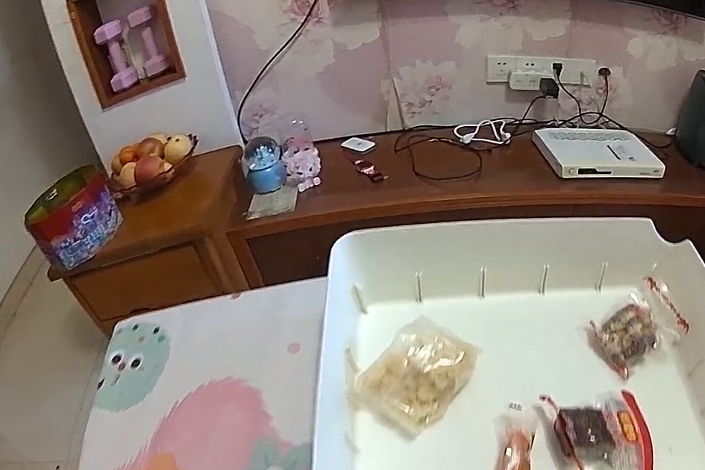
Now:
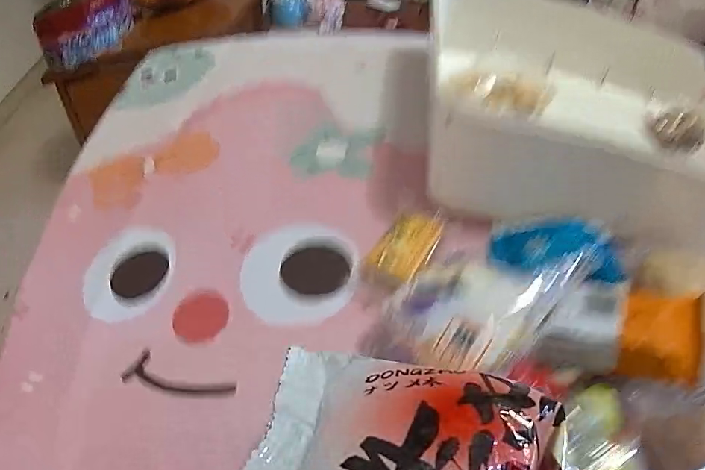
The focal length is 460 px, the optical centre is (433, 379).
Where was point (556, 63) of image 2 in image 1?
[488, 286]
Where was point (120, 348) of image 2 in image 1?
out of view
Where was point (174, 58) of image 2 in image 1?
[137, 340]
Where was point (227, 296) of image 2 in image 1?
out of view
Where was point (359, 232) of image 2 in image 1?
out of view
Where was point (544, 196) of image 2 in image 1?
out of view
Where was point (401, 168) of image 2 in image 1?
out of view
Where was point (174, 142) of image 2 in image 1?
[149, 463]
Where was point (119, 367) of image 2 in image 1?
out of view
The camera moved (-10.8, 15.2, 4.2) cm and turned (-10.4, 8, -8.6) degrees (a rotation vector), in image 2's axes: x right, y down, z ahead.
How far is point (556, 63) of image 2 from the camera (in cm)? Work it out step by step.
In image 1: (488, 286)
Lens distortion: too large to triangulate
Depth ≈ 36.0 cm
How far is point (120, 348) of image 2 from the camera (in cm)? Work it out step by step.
In image 1: out of view, so can't triangulate
Depth ≈ 21.0 cm
